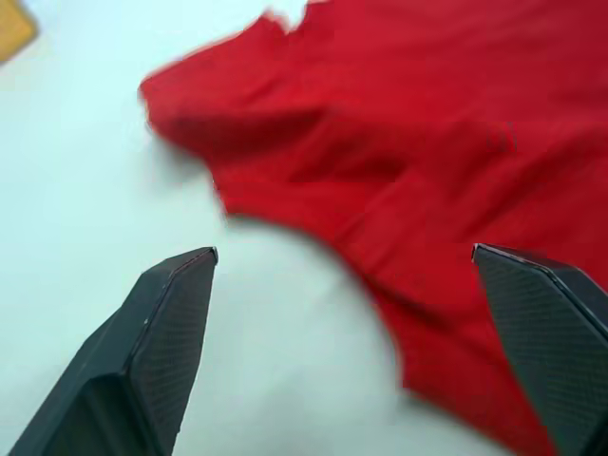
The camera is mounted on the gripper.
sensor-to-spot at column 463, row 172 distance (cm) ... 16
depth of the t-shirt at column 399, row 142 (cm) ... 17
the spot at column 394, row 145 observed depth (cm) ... 17
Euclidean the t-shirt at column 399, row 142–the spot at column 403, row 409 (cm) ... 11
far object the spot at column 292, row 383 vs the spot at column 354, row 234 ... spot at column 354, row 234
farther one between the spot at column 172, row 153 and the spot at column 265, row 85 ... spot at column 172, row 153
